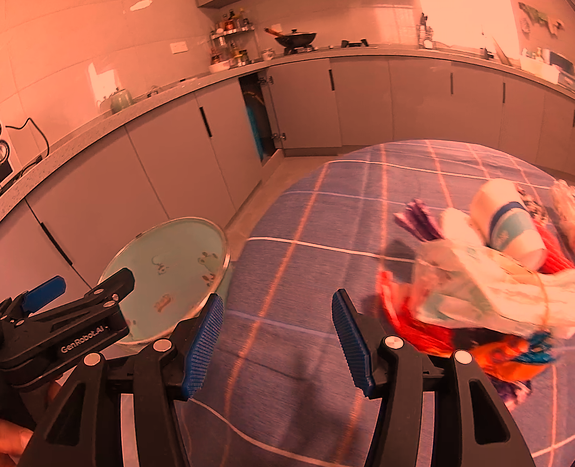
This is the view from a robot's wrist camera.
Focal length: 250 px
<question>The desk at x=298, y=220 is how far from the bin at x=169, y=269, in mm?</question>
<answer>269 millimetres</answer>
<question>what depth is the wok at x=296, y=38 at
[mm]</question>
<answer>1401 millimetres</answer>
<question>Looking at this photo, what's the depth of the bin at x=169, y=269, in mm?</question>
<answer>410 millimetres</answer>
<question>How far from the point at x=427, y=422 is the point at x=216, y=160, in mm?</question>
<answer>1176 millimetres</answer>
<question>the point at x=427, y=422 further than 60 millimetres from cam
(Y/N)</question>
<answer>Y</answer>
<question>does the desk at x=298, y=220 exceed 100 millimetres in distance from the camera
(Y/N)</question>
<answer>Y</answer>
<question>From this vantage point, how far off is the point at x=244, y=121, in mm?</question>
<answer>1290 millimetres</answer>
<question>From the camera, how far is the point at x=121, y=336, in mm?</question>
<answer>106 millimetres</answer>
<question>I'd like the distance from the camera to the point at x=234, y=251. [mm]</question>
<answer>1180 millimetres</answer>
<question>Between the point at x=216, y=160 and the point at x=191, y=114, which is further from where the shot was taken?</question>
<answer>the point at x=216, y=160</answer>
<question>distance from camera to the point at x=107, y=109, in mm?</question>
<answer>970 millimetres</answer>
